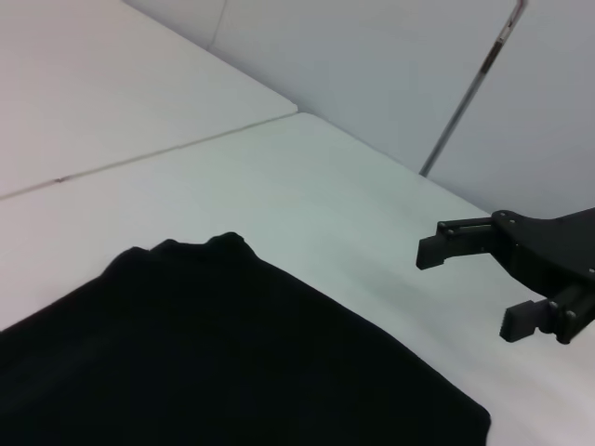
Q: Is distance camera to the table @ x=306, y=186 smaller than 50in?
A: Yes
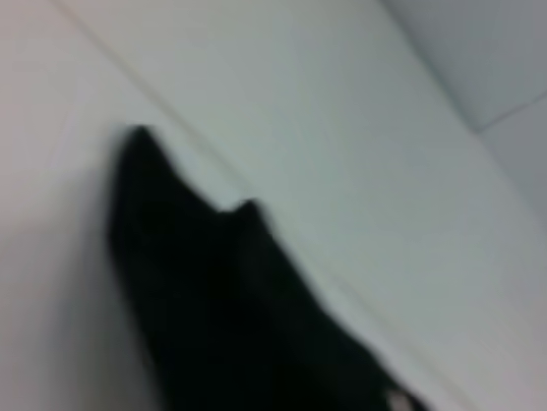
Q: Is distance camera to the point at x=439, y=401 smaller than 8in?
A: No
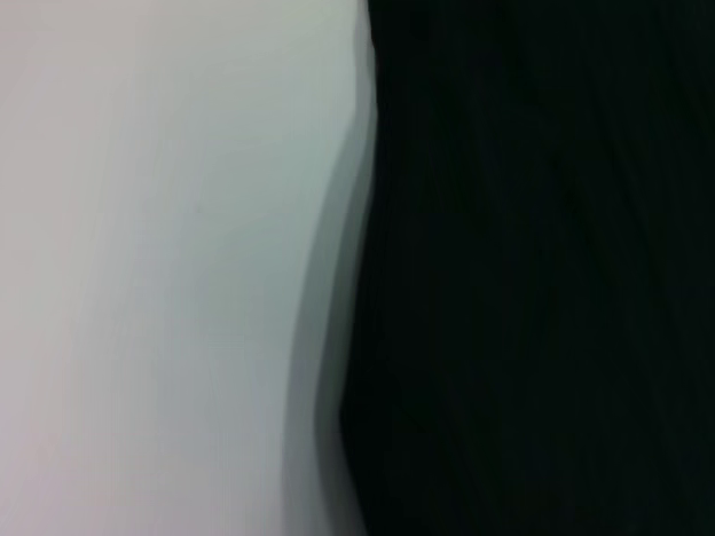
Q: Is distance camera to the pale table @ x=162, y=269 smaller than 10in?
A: Yes
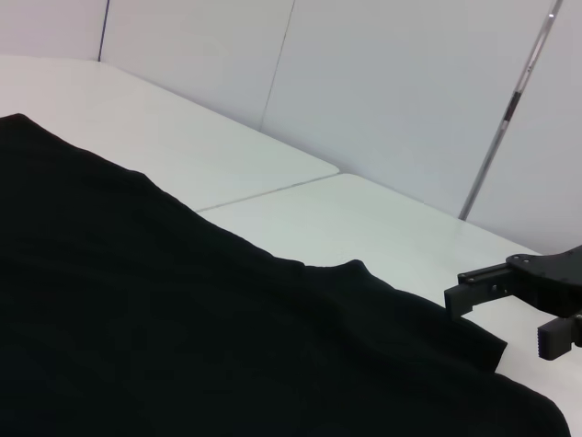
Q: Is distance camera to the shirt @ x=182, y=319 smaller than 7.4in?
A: No
